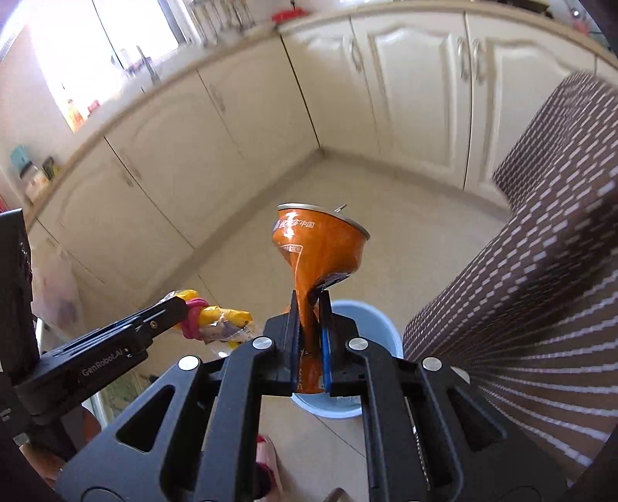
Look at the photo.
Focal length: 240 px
### Order the point at (191,92) and the point at (391,156) by distance to the camera: which is closest?
point at (191,92)

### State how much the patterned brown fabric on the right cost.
I can't tell its price from the photo.

### Let me know the depth of the crushed orange can at (317,247). Answer in meters.
0.102

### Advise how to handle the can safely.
Grip it gently and keep clear of its creased metal, which could have sharp edges.

### what depth is the blue bin at (381,320) at
Answer in meters.
0.432

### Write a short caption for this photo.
A gripper holds a crumpled drink can above a kitchen floor lined with cream cabinets.

